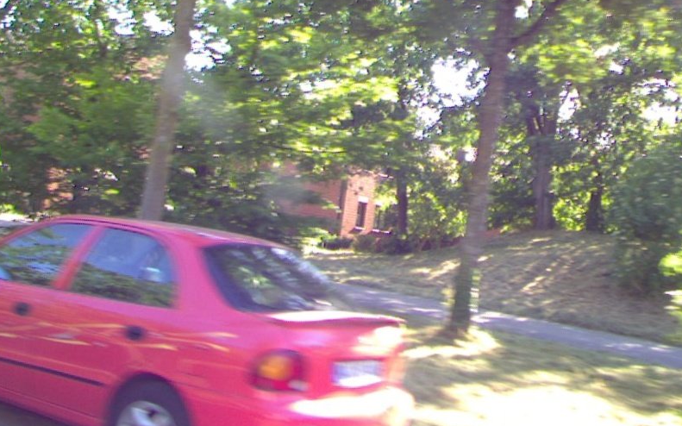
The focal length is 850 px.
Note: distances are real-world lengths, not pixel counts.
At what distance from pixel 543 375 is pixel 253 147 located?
22.6ft

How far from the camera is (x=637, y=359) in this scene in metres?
13.1

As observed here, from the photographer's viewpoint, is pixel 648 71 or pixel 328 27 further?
pixel 648 71

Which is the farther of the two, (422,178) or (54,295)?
(422,178)

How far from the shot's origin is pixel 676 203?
1730 centimetres

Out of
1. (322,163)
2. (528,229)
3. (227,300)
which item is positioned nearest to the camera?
(227,300)

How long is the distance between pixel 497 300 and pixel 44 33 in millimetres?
10850

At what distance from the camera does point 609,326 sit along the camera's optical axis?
55.9ft

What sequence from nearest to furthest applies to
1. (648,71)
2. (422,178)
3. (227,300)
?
1. (227,300)
2. (648,71)
3. (422,178)

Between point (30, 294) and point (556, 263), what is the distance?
59.8ft

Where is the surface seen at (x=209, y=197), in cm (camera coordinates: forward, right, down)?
(1221, -186, -22)

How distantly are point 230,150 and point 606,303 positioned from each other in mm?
9675

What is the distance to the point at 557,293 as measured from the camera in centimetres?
1961

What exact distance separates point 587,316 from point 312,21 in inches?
340

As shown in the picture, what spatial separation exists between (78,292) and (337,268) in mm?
18181

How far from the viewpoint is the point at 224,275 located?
468cm

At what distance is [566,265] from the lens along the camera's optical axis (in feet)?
70.7

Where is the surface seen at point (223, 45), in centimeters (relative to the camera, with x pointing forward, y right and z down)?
(1550, -210, -292)

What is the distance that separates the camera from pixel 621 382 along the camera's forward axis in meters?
9.85

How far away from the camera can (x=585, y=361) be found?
11.5 meters

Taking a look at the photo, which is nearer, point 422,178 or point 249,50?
point 249,50

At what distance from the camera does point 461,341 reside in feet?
35.8

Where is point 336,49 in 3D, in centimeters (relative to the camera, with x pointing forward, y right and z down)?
(1538, -7, -285)
